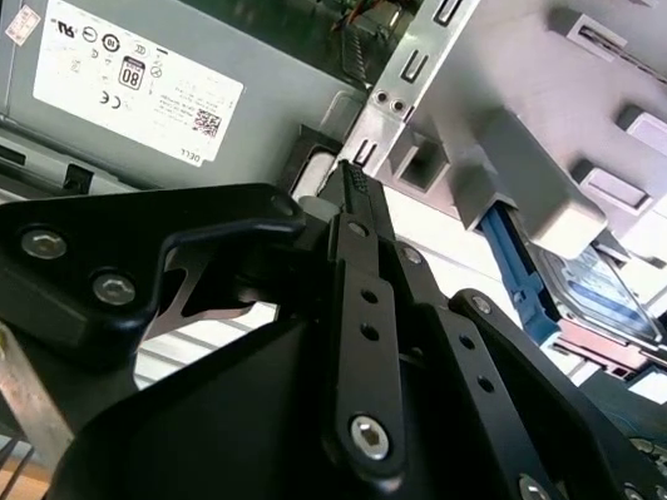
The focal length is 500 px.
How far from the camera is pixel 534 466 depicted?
0.072m

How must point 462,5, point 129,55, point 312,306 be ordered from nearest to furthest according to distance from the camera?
point 312,306 → point 462,5 → point 129,55

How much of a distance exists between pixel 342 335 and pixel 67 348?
4.1 centimetres

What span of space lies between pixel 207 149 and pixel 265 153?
0.025 meters

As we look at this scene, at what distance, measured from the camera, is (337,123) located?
199mm

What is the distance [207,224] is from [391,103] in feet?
0.362

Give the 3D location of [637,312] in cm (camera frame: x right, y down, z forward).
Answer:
(18.7, 3.8, 31.2)

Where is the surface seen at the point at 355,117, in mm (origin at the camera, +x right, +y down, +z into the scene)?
(9, -54, 198)

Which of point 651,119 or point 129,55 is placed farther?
point 651,119

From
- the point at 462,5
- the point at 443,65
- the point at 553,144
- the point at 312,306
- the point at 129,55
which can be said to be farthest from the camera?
the point at 553,144

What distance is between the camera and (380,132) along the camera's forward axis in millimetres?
189

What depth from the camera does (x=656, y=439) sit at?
1856 millimetres

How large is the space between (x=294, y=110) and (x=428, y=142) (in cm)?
17.9

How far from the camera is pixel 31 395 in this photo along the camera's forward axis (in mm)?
70

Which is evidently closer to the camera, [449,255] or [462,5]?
[462,5]

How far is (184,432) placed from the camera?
0.062 m

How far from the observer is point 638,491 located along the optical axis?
0.263 ft

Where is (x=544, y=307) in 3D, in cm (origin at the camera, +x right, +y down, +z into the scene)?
(11.5, 3.1, 27.4)

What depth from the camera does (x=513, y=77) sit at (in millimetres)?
338

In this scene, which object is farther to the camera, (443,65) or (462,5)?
(443,65)

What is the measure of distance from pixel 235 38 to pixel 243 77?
1.5 centimetres

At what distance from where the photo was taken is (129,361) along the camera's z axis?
76 millimetres

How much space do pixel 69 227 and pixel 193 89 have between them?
0.424 feet
